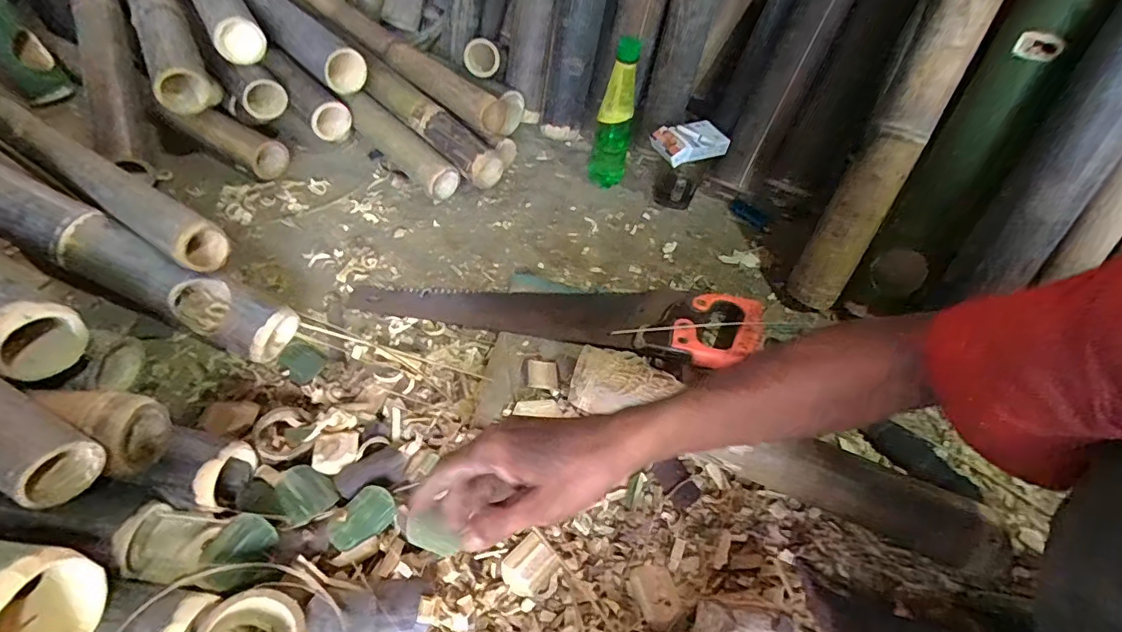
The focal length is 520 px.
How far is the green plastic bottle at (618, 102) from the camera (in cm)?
76.6
